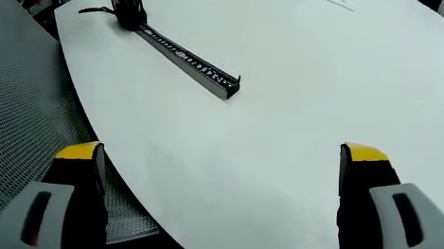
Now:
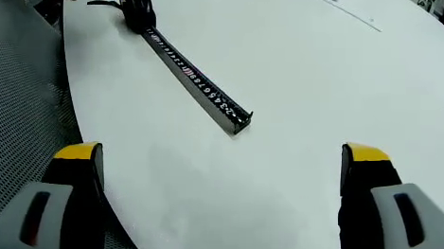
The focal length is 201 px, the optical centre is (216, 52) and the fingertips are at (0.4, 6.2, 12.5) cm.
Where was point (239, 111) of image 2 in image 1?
[229, 78]
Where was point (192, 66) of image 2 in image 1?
[184, 50]
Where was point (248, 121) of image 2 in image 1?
[238, 85]
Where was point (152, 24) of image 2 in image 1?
[144, 21]
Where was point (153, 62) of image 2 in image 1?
[149, 52]
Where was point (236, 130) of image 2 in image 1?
[228, 94]
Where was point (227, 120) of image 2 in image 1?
[219, 86]
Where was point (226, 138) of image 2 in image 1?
[220, 104]
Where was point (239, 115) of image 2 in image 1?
[230, 80]
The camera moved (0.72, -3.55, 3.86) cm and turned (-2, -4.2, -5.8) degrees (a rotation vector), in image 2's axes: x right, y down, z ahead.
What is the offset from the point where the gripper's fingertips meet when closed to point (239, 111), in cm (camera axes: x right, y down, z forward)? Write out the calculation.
Match in image 1: (229, 78)
Lens distortion: small
Corrected for the turn = (229, 78) rotated by (2, 4.2, 5.8) degrees = (241, 73)
Parallax in y = 73 - 111 = -38 px
Pixels from centre = 73 - 52 = 21 px
Depth = (focal length × move down - pixels from centre × move ahead) / parallax = (201 × (-3.55) - 21 × 3.86) / (-38) = (-713.55 - 81.06) / (-38) = -794.61 / (-38) = 20.9 cm
Right of the camera ≈ 2.5 cm
Down from the camera ≈ 6.3 cm
Offset = (right, down, depth) - fingertips = (2.5, 6.3, 20.9) - (0.4, 6.2, 12.5) = (2.1, 0.1, 8.4) cm
Would the fingertips close on that exact spot? no
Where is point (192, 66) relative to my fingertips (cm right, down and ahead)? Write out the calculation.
Match in image 1: (184, 50)
Lens distortion: small
Corrected for the turn = (184, 50) rotated by (2, 4.2, 5.8) degrees = (200, 41)
Parallax in y = 41 - 66 = -25 px
Pixels from centre = 41 - 52 = -11 px
Depth = (focal length × move down - pixels from centre × move ahead) / parallax = (201 × (-3.55) - (-11) × 3.86) / (-25) = (-713.55 - (-42.46)) / (-25) = -671.09 / (-25) = 26.8 cm
Right of the camera = (x - centre x) × depth / focal length = (192 - 216) × 26.8 / 201 = -3.2 cm
Down from the camera = (y - centre y) × depth / focal length = (66 - 52) × 26.8 / 201 = 1.9 cm
Offset = (right, down, depth) - fingertips = (-3.2, 1.9, 26.8) - (0.4, 6.2, 12.5) = (-3.6, -4.3, 14.3) cm
Would the fingertips close on that exact spot? no
